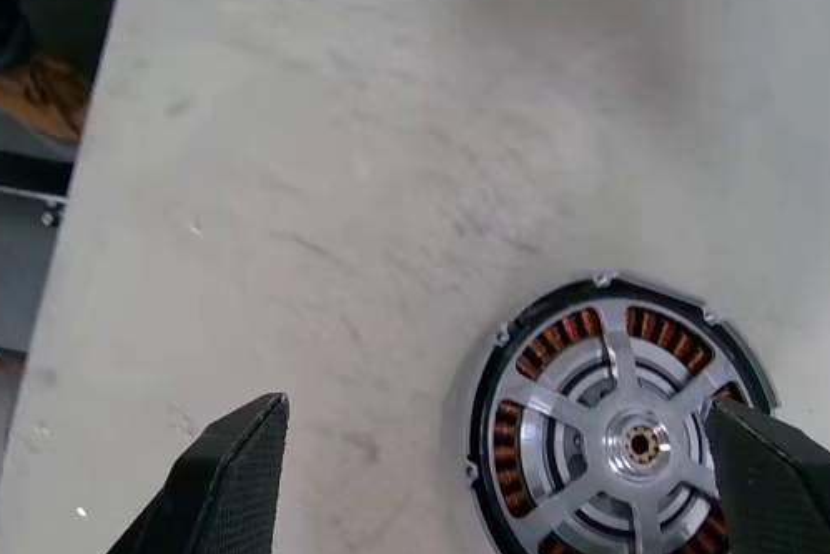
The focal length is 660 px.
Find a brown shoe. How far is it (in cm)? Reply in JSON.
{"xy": [40, 89], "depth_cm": 81.4}
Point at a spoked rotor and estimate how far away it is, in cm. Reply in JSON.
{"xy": [627, 441], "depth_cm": 16.5}
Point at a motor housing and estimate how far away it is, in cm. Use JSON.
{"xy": [554, 333], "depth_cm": 17.1}
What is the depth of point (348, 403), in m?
0.185
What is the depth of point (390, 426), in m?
0.186
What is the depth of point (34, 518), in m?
0.157
